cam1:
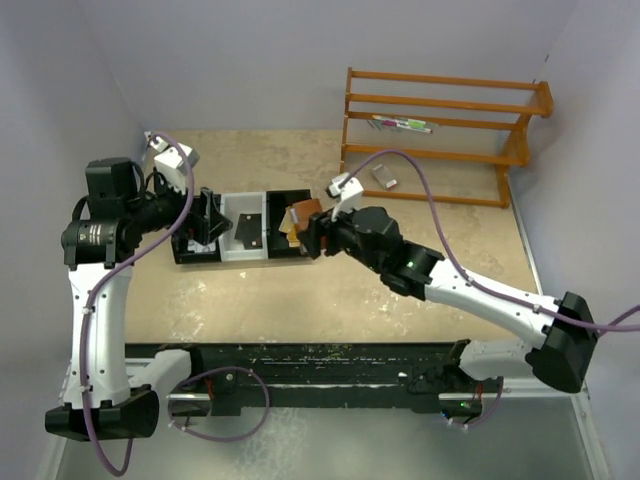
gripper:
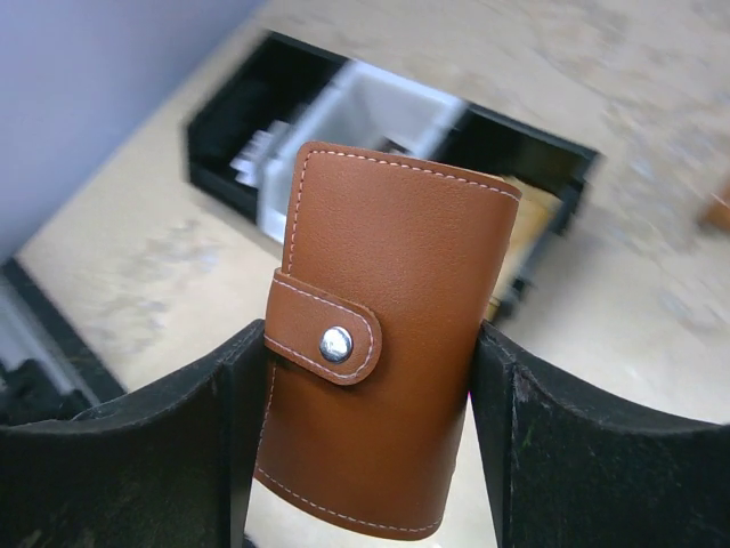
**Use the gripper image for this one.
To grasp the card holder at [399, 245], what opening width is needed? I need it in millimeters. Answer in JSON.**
{"value_mm": 59}

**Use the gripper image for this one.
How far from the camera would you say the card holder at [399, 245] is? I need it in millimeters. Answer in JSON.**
{"value_mm": 114}

